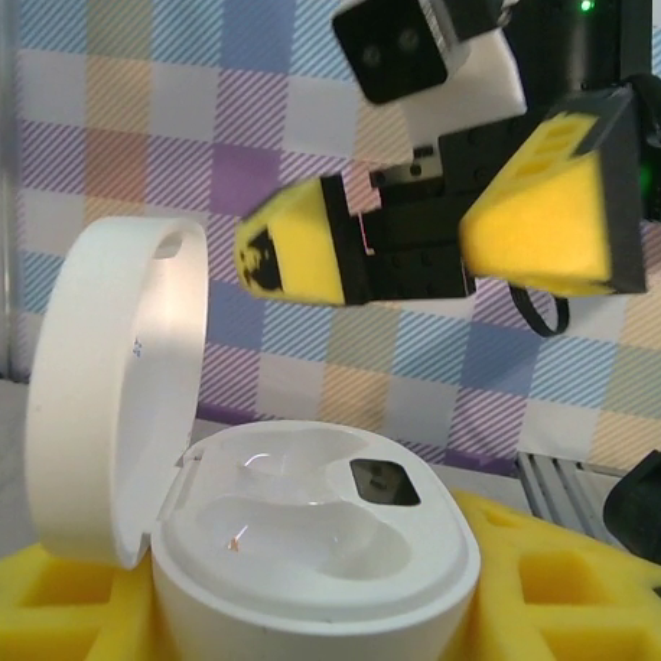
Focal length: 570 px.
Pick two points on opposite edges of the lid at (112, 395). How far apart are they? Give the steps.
Real size: about 3.6 cm
Edges: (85, 559), (142, 219)
Apparent size = sqrt((142 - 85)^2 + (559 - 219)^2) = 345 px
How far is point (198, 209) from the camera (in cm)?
73.7
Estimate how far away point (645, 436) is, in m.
0.705
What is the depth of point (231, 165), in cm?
71.5
